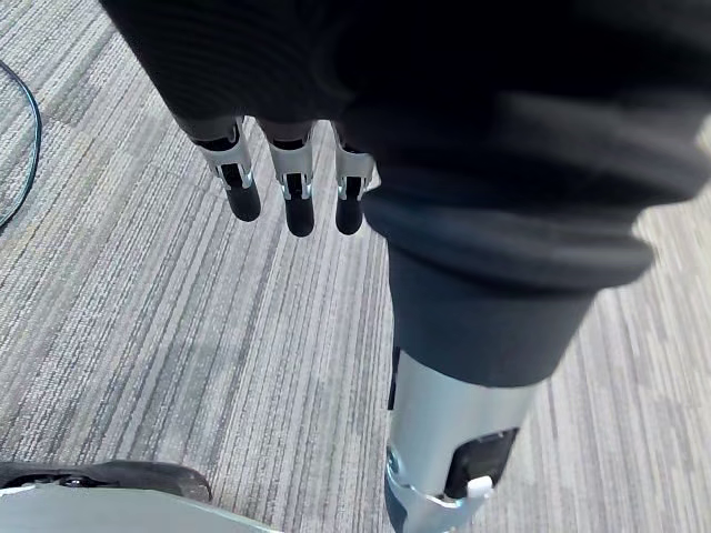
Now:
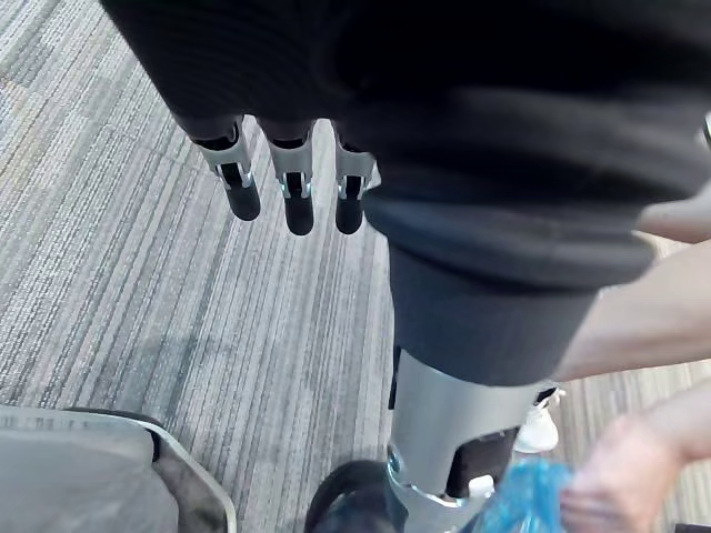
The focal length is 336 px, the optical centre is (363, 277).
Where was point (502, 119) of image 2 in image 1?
on the gripper
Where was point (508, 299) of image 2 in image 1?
on the gripper
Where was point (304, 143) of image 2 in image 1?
on the gripper
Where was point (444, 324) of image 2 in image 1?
on the gripper
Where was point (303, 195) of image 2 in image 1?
on the gripper
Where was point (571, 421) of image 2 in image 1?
[632, 464]
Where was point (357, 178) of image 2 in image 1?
on the gripper
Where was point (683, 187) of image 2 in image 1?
on the gripper
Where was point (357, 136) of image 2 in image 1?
on the gripper
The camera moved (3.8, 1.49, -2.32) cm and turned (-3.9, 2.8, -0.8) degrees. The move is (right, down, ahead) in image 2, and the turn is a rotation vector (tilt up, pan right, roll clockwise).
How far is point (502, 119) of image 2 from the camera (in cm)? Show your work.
Match in image 1: it moves with the camera, so can't triangulate
Depth ~ 4.7 cm
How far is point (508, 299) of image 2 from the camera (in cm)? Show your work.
Match in image 1: it moves with the camera, so can't triangulate
Depth ~ 5.7 cm
